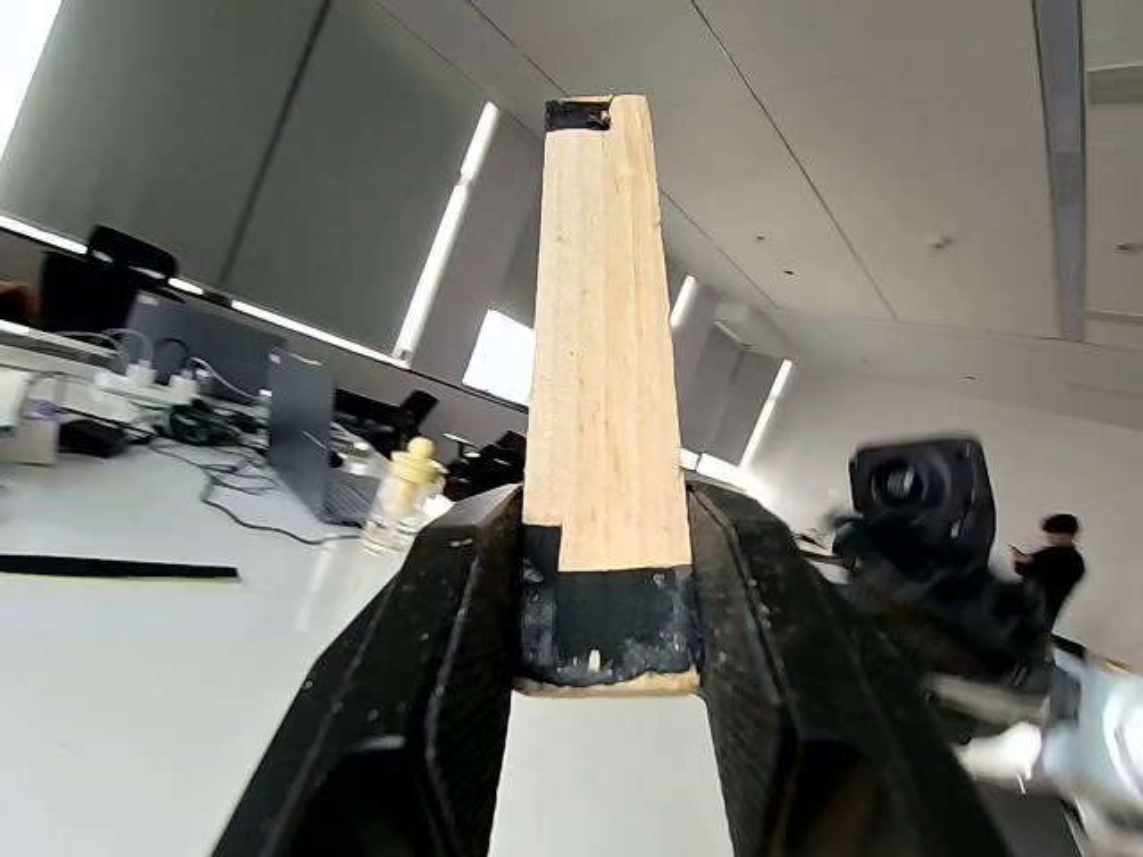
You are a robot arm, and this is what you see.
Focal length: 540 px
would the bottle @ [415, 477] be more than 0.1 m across no
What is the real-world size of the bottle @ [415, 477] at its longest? 17.6 cm
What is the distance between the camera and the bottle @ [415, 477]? 80.4 cm
